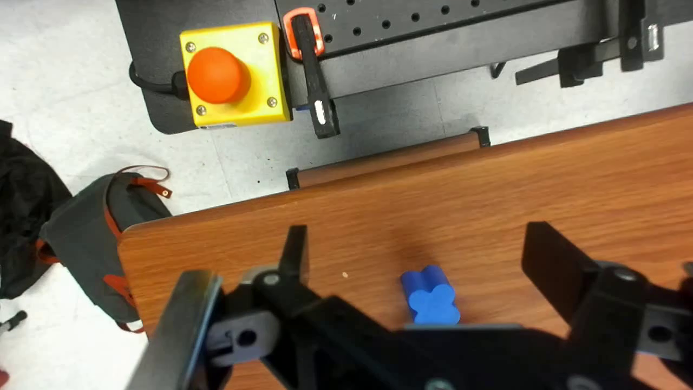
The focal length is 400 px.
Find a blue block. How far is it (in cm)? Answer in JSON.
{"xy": [429, 291], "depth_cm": 31.0}
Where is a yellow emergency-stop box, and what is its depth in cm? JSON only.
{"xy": [249, 41], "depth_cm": 29.9}
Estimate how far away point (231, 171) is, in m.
1.078
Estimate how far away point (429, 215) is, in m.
0.339
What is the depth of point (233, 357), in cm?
11.4
